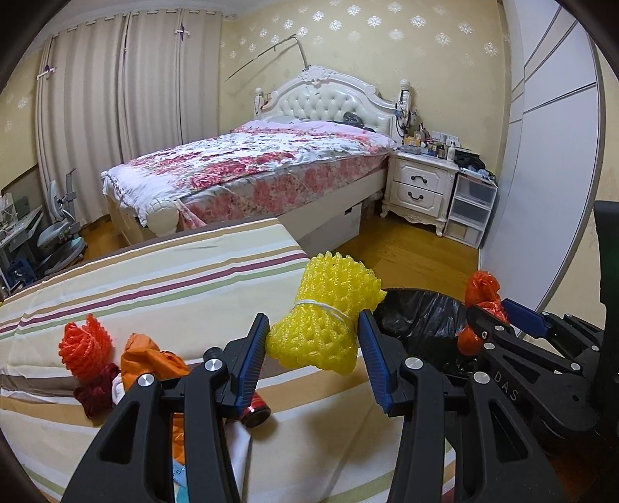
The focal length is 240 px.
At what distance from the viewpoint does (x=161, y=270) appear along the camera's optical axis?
0.28m

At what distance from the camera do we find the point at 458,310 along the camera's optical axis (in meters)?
0.33

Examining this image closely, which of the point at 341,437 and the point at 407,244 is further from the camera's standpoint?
the point at 407,244

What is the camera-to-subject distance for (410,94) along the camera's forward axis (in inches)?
61.28

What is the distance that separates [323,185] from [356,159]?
1.090 feet

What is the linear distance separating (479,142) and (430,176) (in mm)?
653

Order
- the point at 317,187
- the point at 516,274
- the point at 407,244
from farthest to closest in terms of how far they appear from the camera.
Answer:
the point at 407,244 > the point at 317,187 > the point at 516,274

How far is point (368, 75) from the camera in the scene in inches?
65.52

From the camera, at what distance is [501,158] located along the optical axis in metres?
1.32

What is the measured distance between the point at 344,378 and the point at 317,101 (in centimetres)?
249.1

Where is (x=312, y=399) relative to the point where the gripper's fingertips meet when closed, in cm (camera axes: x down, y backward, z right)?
(6.9, -2.4, 0.0)

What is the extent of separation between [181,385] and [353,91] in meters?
2.39

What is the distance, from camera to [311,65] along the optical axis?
1.86 metres

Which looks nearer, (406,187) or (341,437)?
(341,437)

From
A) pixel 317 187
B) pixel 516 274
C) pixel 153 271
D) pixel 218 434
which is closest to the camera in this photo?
pixel 218 434

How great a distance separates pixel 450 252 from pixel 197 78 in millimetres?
3370

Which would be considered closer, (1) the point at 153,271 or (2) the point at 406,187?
(1) the point at 153,271

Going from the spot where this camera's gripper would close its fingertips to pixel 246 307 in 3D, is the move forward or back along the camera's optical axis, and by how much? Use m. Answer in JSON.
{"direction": "forward", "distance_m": 0.101}

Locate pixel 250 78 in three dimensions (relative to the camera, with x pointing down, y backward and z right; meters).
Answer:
(-2.364, -2.349, -0.818)

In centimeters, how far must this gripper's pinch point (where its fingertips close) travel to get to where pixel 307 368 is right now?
7.0

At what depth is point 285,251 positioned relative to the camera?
31.5cm

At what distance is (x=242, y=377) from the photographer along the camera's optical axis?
71mm

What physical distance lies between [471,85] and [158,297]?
2312mm

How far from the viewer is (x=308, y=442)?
127mm

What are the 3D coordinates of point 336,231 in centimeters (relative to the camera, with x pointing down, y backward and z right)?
(-16.6, -138.8, 13.6)

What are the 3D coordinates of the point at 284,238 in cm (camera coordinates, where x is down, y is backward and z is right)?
(-3.2, -34.4, -4.2)

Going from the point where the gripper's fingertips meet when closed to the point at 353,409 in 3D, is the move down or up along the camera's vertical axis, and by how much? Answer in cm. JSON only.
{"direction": "down", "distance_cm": 7.4}
